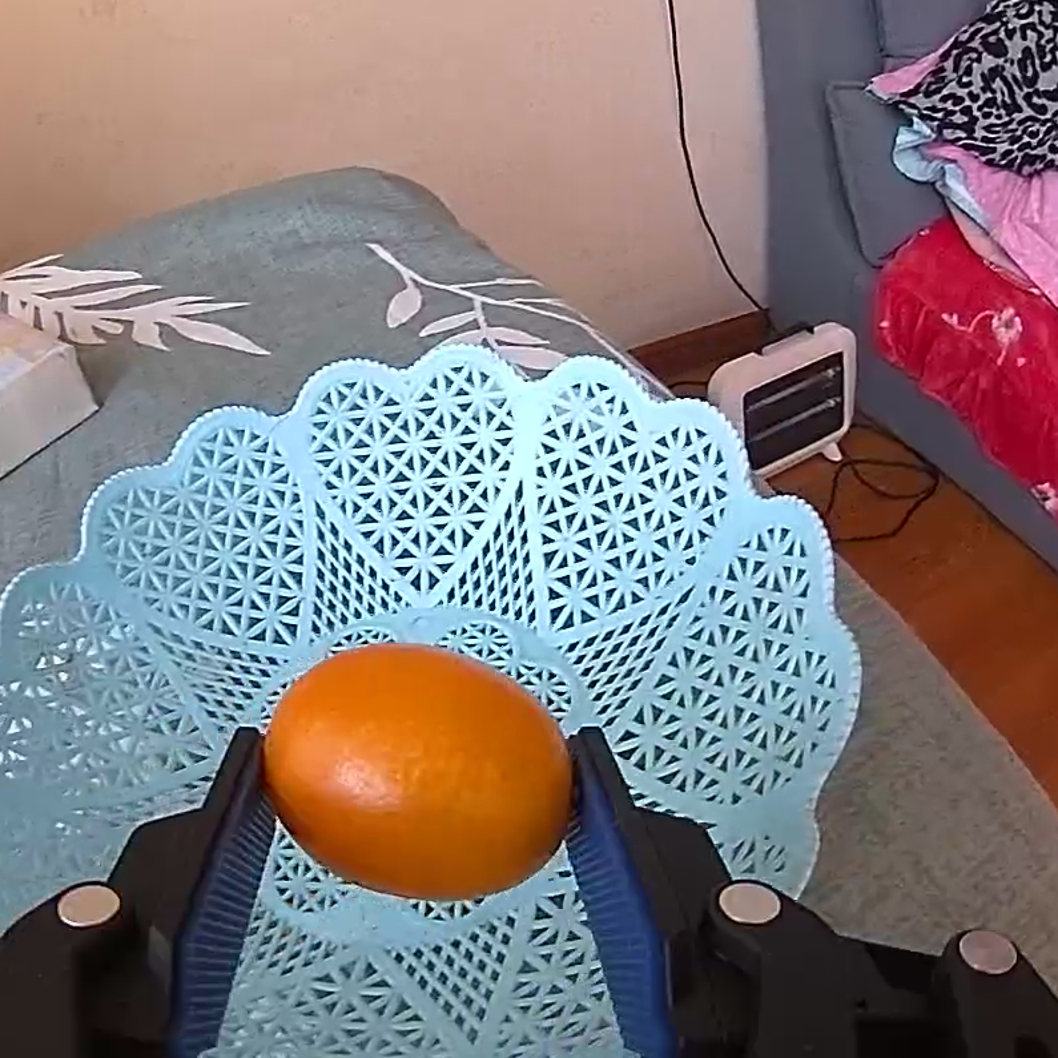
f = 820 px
The straight-line distance between the pale blue lattice plastic basket at 153,634 and the smooth oval orange fruit at 417,767 is 16 centimeters.
The true width of the smooth oval orange fruit at 417,767 is 4 centimeters.
In camera coordinates, the smooth oval orange fruit at 417,767 has a depth of 10 centimeters.
